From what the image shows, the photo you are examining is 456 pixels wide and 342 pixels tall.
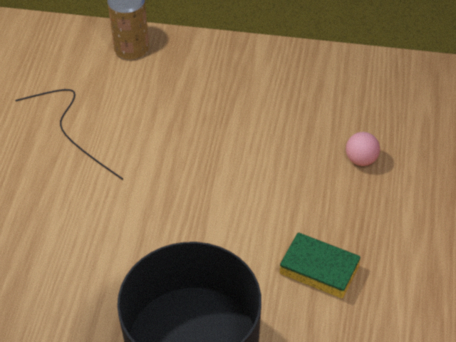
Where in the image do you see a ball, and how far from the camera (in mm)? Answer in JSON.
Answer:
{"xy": [363, 149], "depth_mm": 1679}

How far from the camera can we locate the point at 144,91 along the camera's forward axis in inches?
72.39

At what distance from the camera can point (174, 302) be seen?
60.88 inches

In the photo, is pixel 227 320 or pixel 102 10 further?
pixel 102 10

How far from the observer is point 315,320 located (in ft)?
5.011

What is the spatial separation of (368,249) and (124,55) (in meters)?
0.596

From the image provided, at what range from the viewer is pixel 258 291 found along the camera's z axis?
142.5 cm

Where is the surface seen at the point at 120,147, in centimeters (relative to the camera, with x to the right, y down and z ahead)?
(-18.4, -4.1, 175.4)

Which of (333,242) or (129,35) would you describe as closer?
(333,242)

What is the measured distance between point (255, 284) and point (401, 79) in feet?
1.938

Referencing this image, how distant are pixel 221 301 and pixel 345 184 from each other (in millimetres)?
307

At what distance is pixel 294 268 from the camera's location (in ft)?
5.106

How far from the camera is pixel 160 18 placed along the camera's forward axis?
291.1cm

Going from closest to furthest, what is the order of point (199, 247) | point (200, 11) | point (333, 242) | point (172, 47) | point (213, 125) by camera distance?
point (199, 247) < point (333, 242) < point (213, 125) < point (172, 47) < point (200, 11)

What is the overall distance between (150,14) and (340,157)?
52.20 inches

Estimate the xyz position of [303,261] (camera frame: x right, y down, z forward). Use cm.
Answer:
(11.6, 13.9, 156.4)

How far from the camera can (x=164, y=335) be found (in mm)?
1510

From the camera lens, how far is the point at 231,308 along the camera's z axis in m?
1.539
